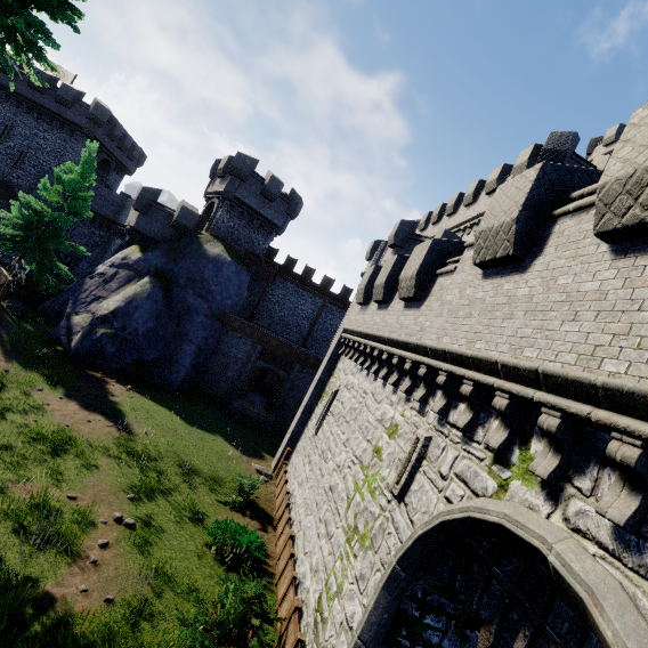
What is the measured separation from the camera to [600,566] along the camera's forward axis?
3628 millimetres

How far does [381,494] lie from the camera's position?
8403 millimetres

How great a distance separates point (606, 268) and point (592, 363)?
1.38m

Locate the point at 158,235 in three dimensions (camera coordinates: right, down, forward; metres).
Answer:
(-12.33, -6.61, 27.13)

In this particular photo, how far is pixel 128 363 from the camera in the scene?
21.8 metres

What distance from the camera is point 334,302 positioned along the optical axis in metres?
34.0

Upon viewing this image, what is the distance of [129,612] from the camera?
839 cm

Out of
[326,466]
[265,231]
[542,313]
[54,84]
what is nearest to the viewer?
[542,313]

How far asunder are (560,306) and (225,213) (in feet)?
90.9

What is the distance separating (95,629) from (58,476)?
5358mm

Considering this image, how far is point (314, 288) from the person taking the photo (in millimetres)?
34746

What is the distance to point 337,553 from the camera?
9.13 m

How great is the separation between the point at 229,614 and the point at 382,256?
79.6ft

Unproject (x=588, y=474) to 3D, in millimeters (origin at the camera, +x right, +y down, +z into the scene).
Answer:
(3074, 1740, 4246)

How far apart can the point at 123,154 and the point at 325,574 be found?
152 ft

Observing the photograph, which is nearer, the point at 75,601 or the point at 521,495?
the point at 521,495

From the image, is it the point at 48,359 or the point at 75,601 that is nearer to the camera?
the point at 75,601

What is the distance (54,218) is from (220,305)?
1105 cm

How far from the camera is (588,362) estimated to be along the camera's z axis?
4.34 m

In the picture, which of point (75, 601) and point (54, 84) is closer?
point (75, 601)

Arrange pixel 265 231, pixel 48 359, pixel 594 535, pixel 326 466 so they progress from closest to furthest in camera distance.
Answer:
pixel 594 535 → pixel 326 466 → pixel 48 359 → pixel 265 231

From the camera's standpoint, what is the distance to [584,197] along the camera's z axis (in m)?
5.95

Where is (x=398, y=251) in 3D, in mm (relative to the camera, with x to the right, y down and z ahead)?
(5349, -5229, 26021)
